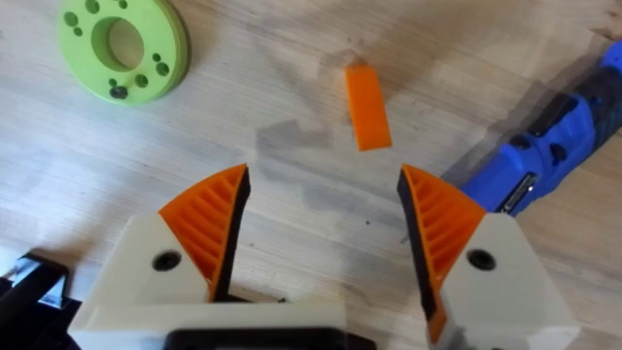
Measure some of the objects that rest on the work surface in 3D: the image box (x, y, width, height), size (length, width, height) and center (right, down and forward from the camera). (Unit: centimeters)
1. orange rectangular block: [345, 64, 47, 87], [4.3, 2.0, 8.9], [3.5, -5.2, 24.1] cm
2. black plastic part: [528, 93, 50, 44], [3.5, 1.0, 3.3], [17.5, -4.7, 26.7] cm

